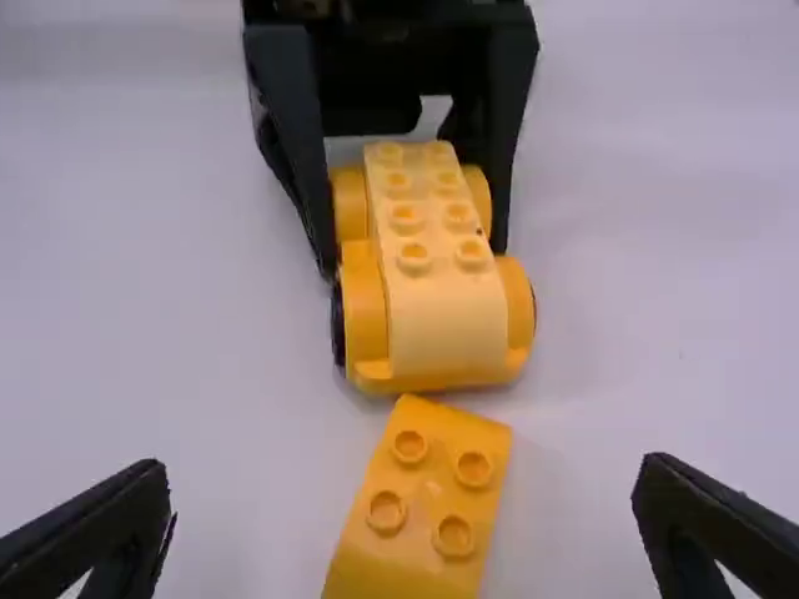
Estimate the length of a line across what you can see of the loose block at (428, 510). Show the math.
Physical size: about 3.3 cm
Edges: (358, 494), (493, 525)
Size in the image = sqrt((493 - 358)^2 + (525 - 494)^2) = 139 px
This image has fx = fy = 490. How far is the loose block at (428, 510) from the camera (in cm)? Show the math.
Depth = focal length * physical size / size in the image = 490 * 3.3 / 139 = 11.6 cm
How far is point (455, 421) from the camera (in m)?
0.133
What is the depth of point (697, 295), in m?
0.188
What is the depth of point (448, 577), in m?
0.107
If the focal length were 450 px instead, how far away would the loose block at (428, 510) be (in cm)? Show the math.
Depth = focal length * physical size / size in the image = 450 * 3.3 / 139 = 10.7 cm
